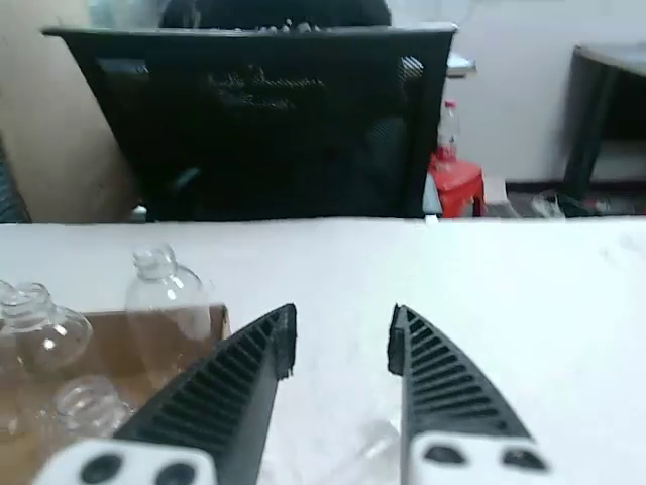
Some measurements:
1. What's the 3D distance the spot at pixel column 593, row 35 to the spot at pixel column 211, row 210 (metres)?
Around 1.7m, point to point.
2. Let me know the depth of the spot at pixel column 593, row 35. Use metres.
Somewhere near 1.7m.
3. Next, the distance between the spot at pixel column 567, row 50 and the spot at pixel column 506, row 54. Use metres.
Around 0.2m, point to point.
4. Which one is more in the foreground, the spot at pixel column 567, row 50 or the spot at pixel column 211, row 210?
The spot at pixel column 211, row 210 is the nearer one.
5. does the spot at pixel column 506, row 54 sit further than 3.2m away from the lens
no
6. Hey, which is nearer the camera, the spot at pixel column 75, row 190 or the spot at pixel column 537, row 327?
I'd say the spot at pixel column 537, row 327.
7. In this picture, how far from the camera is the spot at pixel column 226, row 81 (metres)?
0.6m, roughly.
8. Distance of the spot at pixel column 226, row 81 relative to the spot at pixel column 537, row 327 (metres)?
Best guess: 0.5m.
